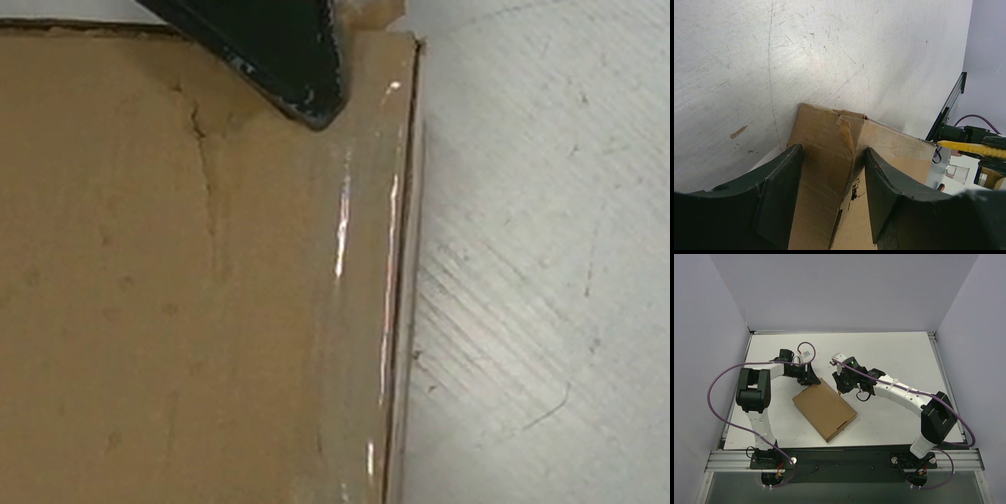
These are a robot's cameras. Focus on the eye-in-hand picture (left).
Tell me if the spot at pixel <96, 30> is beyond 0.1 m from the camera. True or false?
True
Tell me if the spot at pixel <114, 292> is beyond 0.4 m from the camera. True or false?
False
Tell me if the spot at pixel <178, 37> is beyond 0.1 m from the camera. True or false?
True
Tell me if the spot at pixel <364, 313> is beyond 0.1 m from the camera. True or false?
True
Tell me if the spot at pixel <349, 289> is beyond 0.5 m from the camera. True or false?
False
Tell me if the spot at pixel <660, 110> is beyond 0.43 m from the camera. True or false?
False
